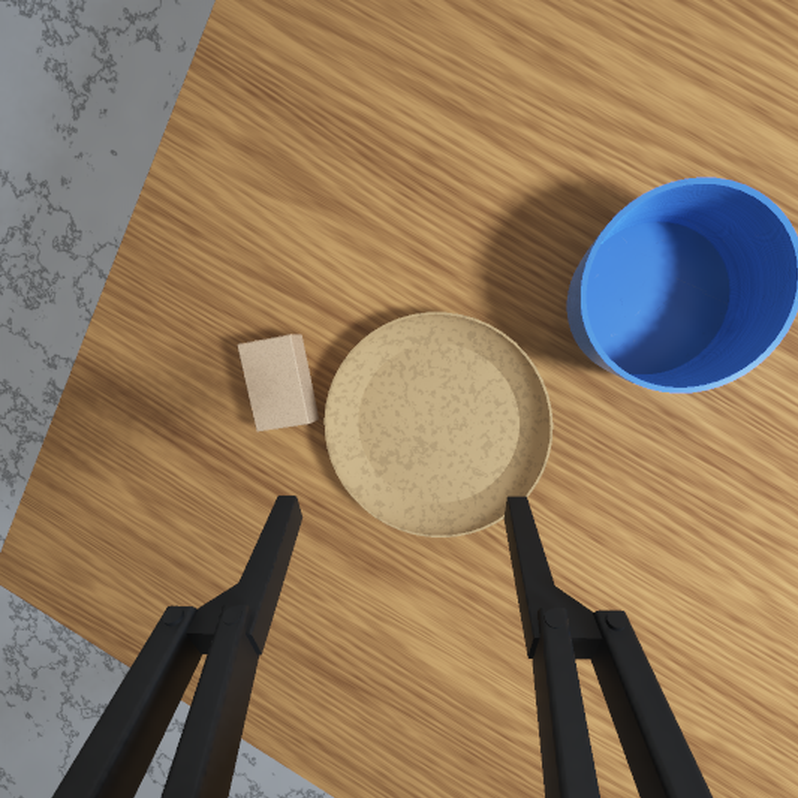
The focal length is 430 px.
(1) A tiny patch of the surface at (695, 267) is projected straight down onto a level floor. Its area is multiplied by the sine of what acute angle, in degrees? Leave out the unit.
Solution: 90
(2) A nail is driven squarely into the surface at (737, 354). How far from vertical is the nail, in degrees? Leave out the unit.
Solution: 86
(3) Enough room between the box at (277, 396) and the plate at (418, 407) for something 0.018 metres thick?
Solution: no
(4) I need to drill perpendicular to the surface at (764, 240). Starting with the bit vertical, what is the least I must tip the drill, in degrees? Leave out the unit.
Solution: 86
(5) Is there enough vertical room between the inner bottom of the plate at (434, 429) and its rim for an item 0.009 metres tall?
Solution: yes
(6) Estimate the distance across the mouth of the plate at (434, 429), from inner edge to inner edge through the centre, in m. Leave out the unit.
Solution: 0.149
